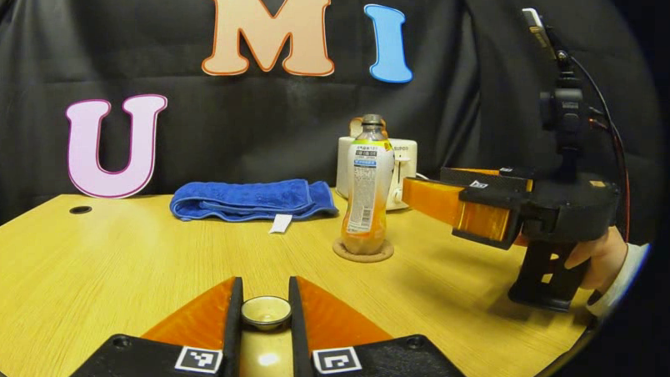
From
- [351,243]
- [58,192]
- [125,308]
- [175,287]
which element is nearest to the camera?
[125,308]

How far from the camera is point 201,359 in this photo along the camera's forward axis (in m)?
0.064

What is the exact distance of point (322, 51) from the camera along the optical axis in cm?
61.7

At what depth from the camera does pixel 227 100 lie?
565mm

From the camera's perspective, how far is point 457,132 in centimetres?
75.3

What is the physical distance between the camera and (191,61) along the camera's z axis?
0.503 meters

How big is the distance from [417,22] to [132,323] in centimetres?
98.9

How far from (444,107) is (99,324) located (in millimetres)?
899

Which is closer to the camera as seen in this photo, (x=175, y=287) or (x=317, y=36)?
(x=175, y=287)

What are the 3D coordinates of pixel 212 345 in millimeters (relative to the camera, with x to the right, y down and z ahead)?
(-42, 72, 80)

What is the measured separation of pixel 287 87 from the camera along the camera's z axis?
2.014 ft

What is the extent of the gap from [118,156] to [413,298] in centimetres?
69.5

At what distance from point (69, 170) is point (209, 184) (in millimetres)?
402

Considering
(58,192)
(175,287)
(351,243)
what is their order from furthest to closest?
1. (58,192)
2. (351,243)
3. (175,287)

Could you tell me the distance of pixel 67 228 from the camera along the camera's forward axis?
0.911 ft

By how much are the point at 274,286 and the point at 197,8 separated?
2.334 ft

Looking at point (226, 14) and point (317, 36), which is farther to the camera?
point (317, 36)

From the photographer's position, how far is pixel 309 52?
1.984 feet

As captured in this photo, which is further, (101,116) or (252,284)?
(101,116)

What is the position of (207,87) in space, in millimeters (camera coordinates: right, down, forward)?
(-295, -274, 537)

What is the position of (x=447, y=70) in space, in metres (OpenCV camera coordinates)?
(0.372, -0.390, 0.706)

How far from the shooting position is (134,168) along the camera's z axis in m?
0.507

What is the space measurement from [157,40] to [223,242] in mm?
576
